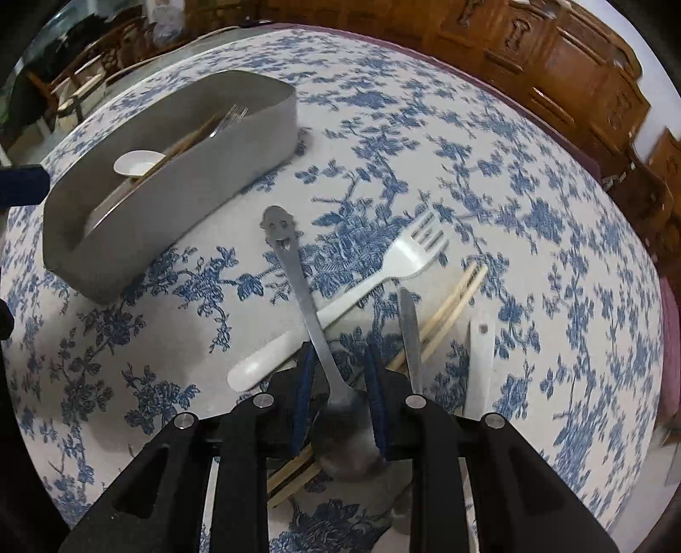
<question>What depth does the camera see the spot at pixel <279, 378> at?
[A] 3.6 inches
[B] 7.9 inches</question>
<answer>A</answer>
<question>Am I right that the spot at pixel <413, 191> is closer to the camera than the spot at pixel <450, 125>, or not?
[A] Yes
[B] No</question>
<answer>A</answer>
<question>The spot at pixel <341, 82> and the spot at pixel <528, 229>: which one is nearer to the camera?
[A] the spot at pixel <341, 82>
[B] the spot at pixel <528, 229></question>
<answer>B</answer>
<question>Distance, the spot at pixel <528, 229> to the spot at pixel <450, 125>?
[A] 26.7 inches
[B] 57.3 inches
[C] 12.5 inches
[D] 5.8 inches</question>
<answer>D</answer>
